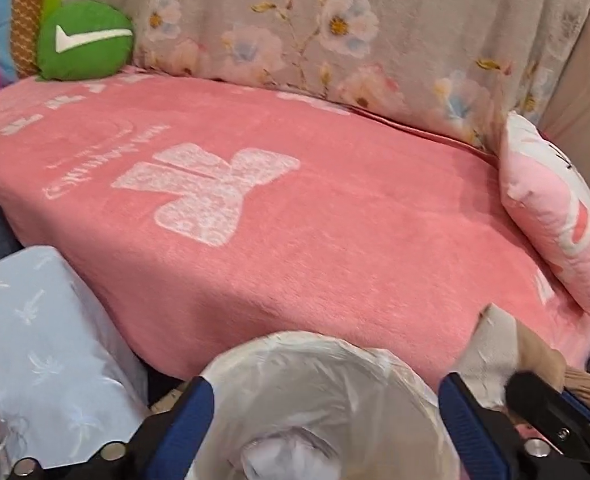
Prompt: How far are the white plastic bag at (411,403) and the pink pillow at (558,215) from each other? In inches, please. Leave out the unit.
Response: 17

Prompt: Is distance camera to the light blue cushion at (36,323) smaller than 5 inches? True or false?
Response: False

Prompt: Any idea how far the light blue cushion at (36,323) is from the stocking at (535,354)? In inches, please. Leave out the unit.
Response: 18

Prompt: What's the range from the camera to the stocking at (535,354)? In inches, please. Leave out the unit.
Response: 5

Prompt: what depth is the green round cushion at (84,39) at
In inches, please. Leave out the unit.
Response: 33

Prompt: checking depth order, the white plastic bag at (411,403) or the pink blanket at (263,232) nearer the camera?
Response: white plastic bag

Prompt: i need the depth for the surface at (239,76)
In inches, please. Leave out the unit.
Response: 37

